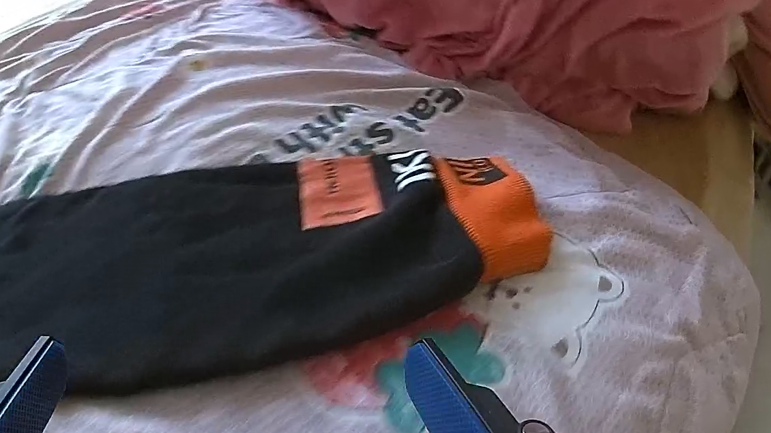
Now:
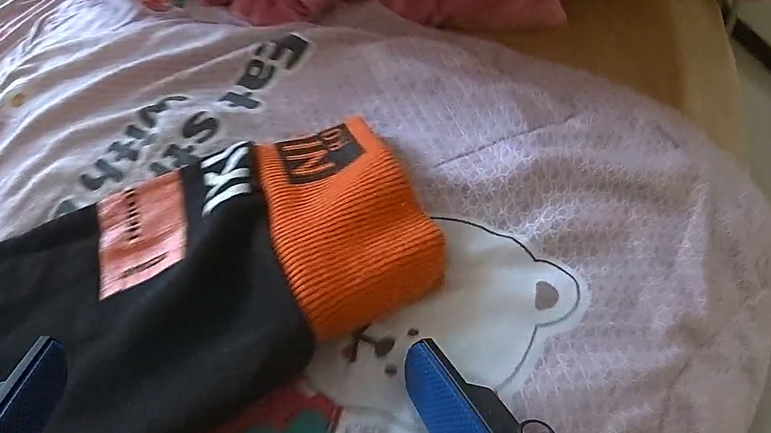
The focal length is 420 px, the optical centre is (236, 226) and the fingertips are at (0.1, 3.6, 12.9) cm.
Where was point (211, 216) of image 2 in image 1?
[405, 189]
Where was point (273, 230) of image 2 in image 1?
[450, 207]
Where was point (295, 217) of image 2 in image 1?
[463, 202]
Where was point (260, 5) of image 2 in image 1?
[429, 60]
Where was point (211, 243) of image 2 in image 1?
[408, 205]
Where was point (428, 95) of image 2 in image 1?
[539, 156]
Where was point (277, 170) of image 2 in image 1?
[448, 172]
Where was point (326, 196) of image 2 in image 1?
[482, 195]
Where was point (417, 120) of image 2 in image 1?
[531, 169]
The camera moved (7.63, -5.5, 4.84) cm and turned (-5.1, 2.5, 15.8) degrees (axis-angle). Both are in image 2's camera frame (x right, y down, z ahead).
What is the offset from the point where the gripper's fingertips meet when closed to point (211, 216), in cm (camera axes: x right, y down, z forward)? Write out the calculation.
Same point in image 1: (405, 189)
Lens distortion: too large to triangulate
Depth ≈ 15.0 cm
Right of the camera = (x − centre x) × depth / focal length = (211 − 236) × 15.0 / 420 = -0.9 cm
Down from the camera = (y − centre y) × depth / focal length = (216 − 226) × 15.0 / 420 = -0.4 cm
Offset = (right, down, depth) − fingertips = (-0.9, -0.4, 15.0) − (0.1, 3.6, 12.9) = (-1.0, -4.0, 2.1) cm
Is that point where the fingertips would close? no
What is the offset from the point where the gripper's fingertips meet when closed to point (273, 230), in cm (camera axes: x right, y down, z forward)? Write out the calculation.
Same point in image 1: (450, 207)
Lens distortion: too large to triangulate
Depth ≈ 13.7 cm
Right of the camera = (x − centre x) × depth / focal length = (273 − 236) × 13.7 / 420 = 1.2 cm
Down from the camera = (y − centre y) × depth / focal length = (230 − 226) × 13.7 / 420 = 0.1 cm
Offset = (right, down, depth) − fingertips = (1.2, 0.1, 13.7) − (0.1, 3.6, 12.9) = (1.1, -3.5, 0.8) cm
Is that point where the fingertips would close? no
